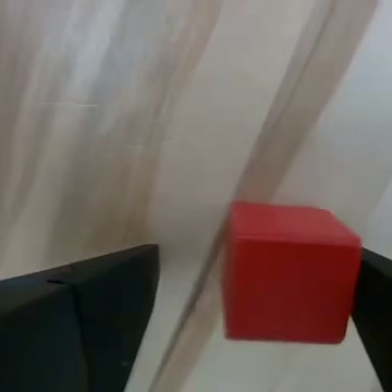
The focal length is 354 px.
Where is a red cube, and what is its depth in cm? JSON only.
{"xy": [290, 285], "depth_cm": 9.2}
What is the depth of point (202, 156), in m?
0.113
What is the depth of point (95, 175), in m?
0.112
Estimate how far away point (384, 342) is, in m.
0.081
